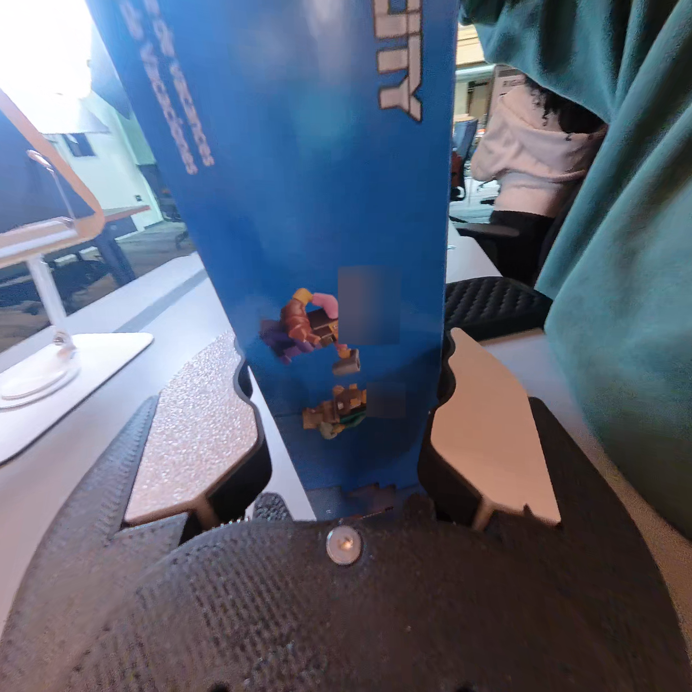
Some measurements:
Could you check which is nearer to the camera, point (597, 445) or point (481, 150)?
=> point (597, 445)
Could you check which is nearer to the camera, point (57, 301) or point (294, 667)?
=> point (294, 667)
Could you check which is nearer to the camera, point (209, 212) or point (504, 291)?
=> point (209, 212)
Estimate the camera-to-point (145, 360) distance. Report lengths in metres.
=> about 0.377 metres
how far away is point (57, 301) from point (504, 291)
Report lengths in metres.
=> about 0.583 metres
